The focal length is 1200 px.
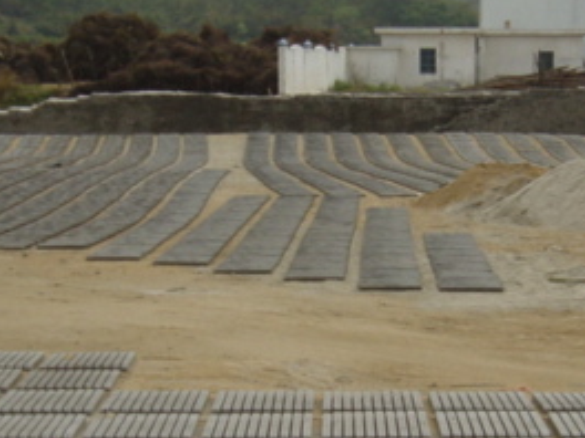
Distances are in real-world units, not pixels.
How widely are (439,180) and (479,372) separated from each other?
26.1ft

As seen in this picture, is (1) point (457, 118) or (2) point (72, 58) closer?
(1) point (457, 118)

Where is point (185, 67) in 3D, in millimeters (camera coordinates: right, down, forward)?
(-2701, -3824, 31127)

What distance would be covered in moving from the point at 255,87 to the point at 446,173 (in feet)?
54.5

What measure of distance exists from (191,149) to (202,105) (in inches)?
148

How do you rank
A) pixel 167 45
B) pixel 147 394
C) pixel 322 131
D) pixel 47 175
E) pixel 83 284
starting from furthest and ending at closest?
pixel 167 45 → pixel 322 131 → pixel 47 175 → pixel 83 284 → pixel 147 394

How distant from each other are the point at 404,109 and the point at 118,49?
1546cm

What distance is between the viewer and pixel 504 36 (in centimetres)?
3579

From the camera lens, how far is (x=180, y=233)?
10.9 meters

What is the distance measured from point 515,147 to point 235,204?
622 cm

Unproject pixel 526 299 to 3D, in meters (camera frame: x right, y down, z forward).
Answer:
(1.59, 0.55, 8.09)

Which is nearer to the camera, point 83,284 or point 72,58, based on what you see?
point 83,284

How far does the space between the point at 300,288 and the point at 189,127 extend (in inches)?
533

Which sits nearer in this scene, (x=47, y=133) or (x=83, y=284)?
(x=83, y=284)

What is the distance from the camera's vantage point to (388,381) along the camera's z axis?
606 centimetres

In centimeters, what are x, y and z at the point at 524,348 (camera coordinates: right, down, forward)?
(133, 74, 684)

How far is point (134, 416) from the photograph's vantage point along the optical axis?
5.36m

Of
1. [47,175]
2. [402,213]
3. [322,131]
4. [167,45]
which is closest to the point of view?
[402,213]

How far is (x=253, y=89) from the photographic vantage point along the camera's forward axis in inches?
1217

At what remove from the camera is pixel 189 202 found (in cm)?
1263

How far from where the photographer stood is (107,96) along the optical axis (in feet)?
71.9

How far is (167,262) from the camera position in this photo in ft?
31.0

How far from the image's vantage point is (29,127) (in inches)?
852
